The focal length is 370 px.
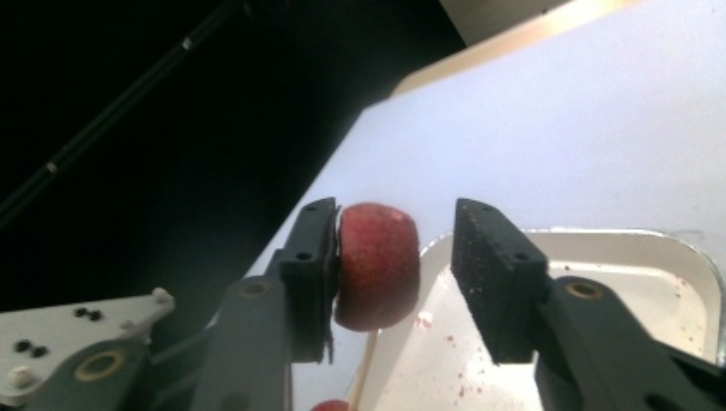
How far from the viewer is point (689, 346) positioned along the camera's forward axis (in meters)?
0.13

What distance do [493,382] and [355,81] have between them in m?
1.22

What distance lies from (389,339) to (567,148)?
0.545ft

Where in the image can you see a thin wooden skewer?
(367, 360)

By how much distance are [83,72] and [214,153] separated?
36.2cm

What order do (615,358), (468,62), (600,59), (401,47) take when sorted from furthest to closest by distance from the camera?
(401,47), (468,62), (600,59), (615,358)

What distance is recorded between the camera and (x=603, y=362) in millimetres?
50

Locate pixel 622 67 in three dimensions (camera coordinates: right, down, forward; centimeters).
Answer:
(17.7, -9.4, 25.2)

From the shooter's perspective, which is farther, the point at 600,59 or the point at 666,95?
the point at 600,59

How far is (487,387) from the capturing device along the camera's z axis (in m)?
0.17

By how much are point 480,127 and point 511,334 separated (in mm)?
281

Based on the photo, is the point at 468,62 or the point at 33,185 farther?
the point at 33,185

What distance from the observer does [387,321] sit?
0.313ft

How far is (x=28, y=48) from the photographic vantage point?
2.872ft

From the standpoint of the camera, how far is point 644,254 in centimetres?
15.5

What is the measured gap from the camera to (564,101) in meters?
0.27

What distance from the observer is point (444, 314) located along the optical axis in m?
0.22

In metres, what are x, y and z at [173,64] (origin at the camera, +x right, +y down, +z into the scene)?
(-0.525, -0.392, 1.030)
